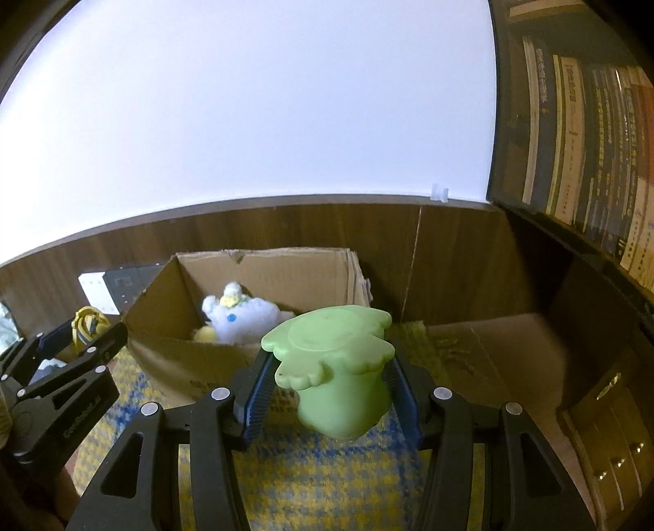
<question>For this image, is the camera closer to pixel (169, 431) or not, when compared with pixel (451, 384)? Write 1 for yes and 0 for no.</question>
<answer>1</answer>
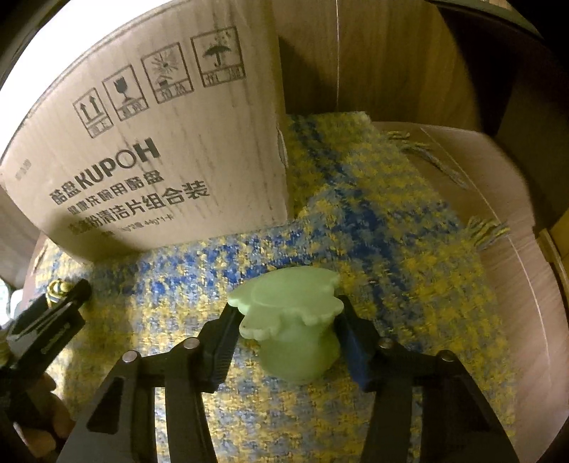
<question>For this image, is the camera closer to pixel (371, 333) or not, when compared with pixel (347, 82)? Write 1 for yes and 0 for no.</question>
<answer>1</answer>
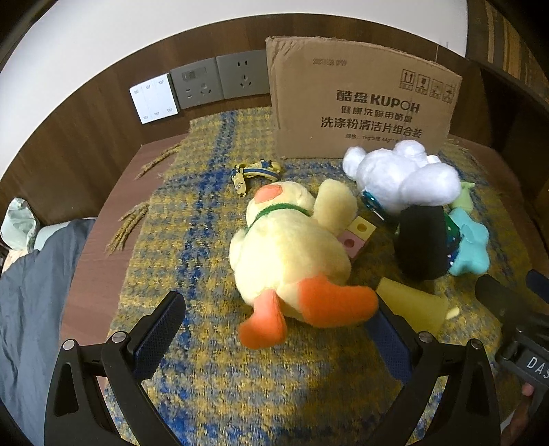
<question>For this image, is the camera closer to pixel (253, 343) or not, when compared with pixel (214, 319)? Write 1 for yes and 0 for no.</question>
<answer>1</answer>
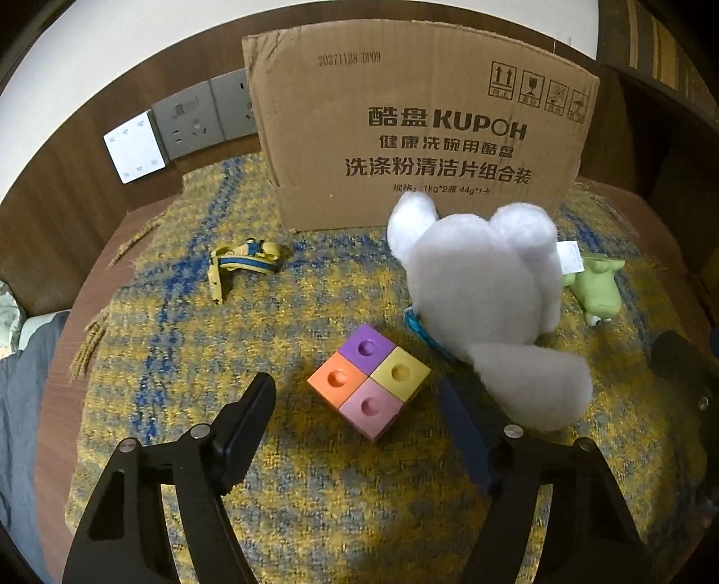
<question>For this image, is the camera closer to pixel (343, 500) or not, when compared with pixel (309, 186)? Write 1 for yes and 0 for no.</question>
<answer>1</answer>
